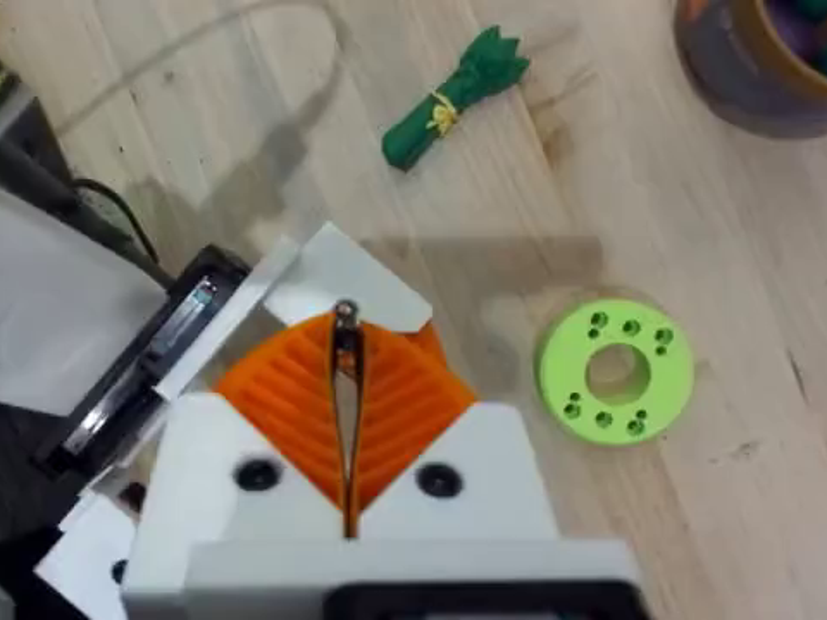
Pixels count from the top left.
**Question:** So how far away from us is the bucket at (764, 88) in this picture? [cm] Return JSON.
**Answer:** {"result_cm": 31.9}

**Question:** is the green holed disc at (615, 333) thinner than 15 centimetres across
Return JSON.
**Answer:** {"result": true}

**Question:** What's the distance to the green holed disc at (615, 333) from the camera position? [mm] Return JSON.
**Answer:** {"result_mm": 373}

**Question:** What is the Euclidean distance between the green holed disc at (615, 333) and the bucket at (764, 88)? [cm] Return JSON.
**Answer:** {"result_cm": 14.7}

